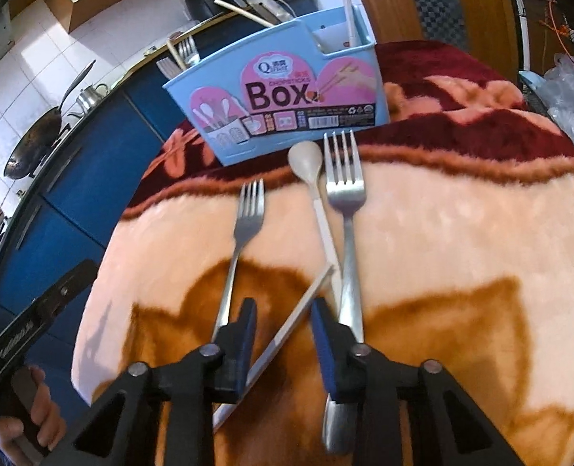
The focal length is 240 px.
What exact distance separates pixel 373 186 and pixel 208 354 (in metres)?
0.14

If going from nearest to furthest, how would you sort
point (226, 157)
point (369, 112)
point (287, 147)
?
point (369, 112), point (287, 147), point (226, 157)

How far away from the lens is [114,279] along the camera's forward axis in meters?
0.23

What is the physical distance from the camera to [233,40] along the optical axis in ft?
2.35

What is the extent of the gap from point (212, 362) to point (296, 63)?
19.8 centimetres

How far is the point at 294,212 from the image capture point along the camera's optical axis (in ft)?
0.56

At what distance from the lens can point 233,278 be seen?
157mm

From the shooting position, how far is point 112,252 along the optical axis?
0.27 m

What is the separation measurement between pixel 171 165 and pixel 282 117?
0.22 meters

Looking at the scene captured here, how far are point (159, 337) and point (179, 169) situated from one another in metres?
0.24

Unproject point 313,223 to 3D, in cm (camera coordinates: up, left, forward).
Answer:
(0.6, -1.7, 15.7)

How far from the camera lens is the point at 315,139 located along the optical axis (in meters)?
0.21

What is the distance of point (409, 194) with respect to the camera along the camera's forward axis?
0.457 ft

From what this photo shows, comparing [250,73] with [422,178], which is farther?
[250,73]

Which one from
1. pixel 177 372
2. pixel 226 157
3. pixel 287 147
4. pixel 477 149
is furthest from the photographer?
pixel 226 157

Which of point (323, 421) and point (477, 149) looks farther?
point (477, 149)

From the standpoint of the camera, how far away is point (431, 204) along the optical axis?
12.9cm

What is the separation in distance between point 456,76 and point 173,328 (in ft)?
1.31

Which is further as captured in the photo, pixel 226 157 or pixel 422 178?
pixel 226 157

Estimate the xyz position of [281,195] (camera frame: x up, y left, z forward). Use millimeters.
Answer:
(28, 4, 184)

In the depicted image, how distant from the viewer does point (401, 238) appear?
12.6 centimetres

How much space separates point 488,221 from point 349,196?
0.09 meters

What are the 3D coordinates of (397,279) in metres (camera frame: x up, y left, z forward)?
(-0.023, -0.057, 0.114)
